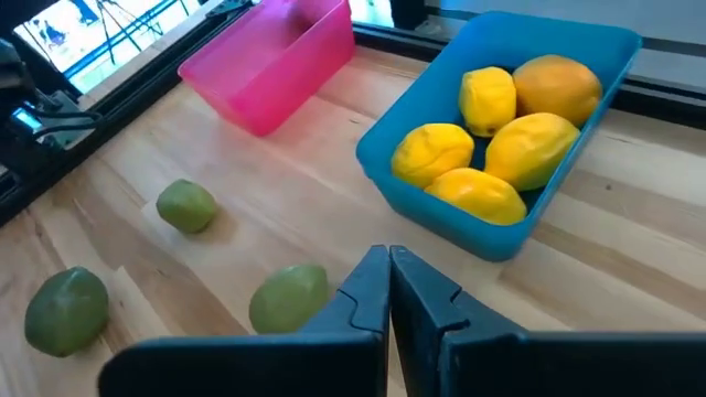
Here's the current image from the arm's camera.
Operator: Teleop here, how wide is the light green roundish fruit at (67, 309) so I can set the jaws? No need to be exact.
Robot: Probably around 6 centimeters.
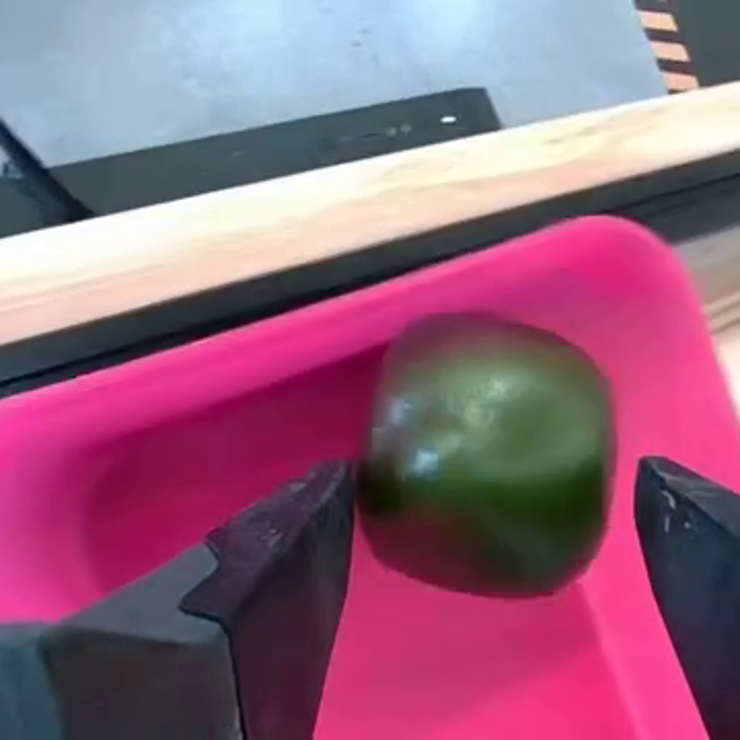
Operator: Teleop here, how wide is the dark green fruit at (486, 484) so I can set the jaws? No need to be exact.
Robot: Probably around 4 centimeters.
